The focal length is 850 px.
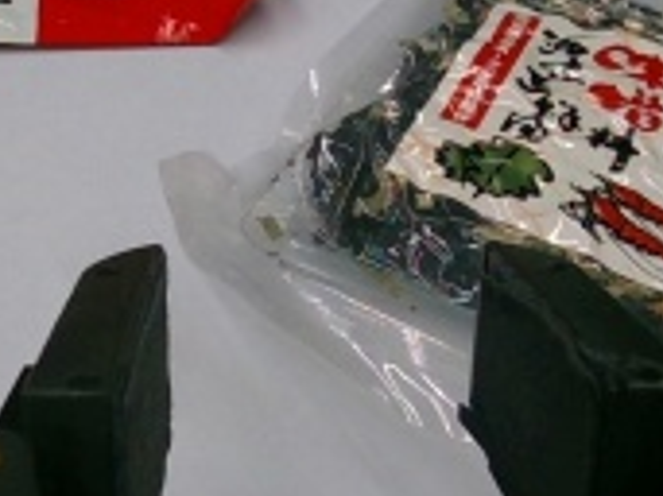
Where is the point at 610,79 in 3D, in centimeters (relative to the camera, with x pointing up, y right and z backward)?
(5.9, 9.7, -30.7)

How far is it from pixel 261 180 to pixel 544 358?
0.604ft

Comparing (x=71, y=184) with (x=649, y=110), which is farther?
(x=649, y=110)

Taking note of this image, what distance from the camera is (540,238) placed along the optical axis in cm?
25.2

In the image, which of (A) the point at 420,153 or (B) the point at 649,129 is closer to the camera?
(A) the point at 420,153

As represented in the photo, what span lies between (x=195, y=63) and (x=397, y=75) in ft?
0.253

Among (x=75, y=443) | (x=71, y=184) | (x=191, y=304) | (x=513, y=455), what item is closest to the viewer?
(x=75, y=443)

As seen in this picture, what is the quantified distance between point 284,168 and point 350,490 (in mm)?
103

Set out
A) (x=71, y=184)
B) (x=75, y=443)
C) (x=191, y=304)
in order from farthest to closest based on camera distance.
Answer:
(x=71, y=184)
(x=191, y=304)
(x=75, y=443)

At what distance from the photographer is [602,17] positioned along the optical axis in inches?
13.24

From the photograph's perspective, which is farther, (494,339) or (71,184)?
(71,184)

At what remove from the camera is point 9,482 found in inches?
2.49

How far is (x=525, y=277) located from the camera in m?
0.094

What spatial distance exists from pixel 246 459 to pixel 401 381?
0.047 metres

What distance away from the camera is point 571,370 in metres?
0.079

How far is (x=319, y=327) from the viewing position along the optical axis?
23.4 cm

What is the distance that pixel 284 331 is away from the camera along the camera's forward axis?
0.240 m

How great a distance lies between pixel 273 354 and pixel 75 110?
0.122 m

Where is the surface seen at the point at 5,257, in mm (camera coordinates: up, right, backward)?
(-3, -98, -245)

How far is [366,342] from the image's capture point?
0.752 feet

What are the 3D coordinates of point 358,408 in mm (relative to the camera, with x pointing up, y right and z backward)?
(-43, 7, -226)

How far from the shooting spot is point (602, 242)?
25.5 centimetres

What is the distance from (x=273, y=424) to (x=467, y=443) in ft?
0.165
